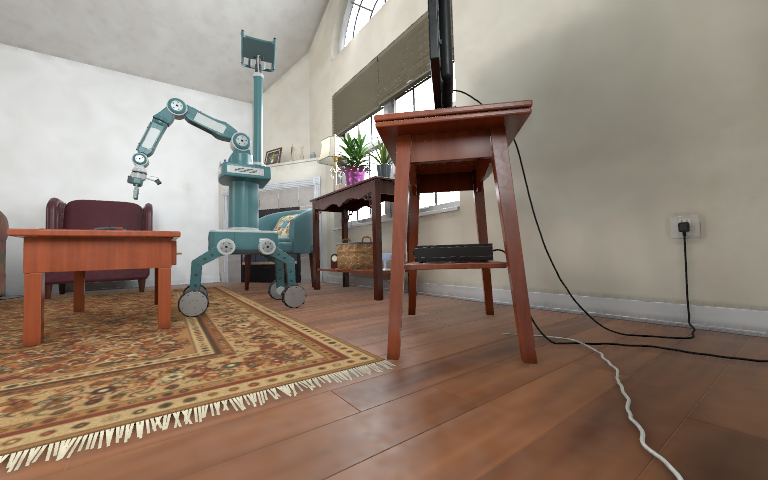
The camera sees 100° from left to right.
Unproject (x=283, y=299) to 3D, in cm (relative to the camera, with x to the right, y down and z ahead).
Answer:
(-58.4, 34.6, 187.6)

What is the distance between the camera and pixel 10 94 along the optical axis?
314.6cm

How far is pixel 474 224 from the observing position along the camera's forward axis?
6.484ft

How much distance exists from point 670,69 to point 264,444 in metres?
1.772

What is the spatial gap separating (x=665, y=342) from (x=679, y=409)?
53.7cm

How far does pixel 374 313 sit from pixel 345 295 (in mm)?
809

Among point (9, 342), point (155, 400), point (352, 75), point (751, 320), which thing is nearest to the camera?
point (155, 400)

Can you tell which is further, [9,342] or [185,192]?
[185,192]

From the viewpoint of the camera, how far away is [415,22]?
2.428 m

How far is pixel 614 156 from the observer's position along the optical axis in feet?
4.540

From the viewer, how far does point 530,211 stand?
5.535 feet

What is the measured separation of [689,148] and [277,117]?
13.710 feet

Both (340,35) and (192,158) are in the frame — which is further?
(192,158)

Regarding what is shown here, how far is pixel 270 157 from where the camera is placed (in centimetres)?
406.7

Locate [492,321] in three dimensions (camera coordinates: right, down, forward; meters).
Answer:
(0.465, 0.349, 1.384)

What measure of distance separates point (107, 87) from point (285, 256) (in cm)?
346.9

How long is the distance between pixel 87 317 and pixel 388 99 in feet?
8.125

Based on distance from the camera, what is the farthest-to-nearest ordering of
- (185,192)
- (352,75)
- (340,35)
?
(185,192) → (340,35) → (352,75)

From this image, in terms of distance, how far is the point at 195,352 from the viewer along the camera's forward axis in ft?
3.334

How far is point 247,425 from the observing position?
1.903 ft

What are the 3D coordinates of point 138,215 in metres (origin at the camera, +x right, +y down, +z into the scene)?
(-2.655, -0.265, 3.493)

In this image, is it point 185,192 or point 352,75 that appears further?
point 185,192

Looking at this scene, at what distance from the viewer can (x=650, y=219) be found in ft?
4.212
